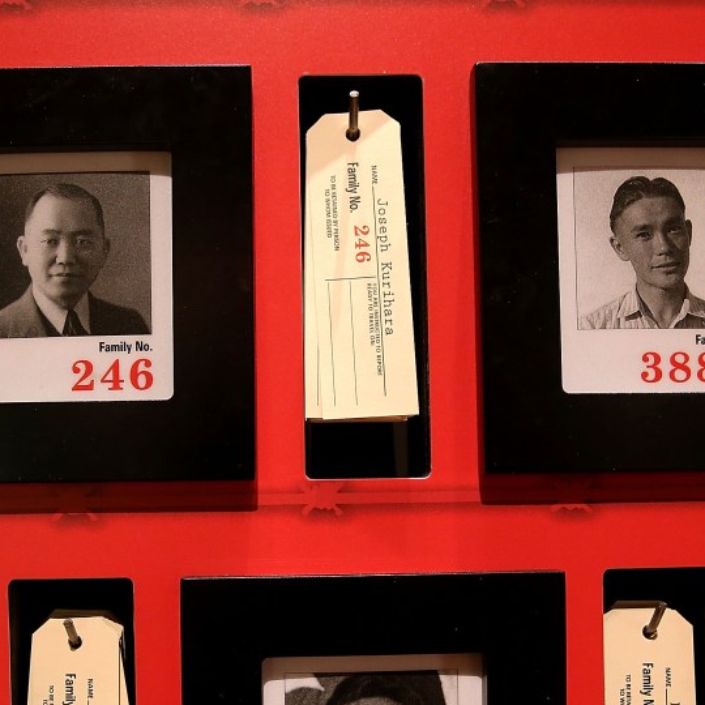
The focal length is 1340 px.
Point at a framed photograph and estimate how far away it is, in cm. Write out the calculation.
Position in the image: (62, 276)
Edge pixels: (52, 69), (73, 482)
Apparent span = √((73 − 52)² + (482 − 69)²) = 414 px
Physical span ≈ 19.7 cm
Depth = focal length × physical span / apparent span = 1340 × 19.7 / 414 = 63.8 cm
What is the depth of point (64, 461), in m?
0.637
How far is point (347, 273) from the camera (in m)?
0.643
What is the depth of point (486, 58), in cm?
66.0
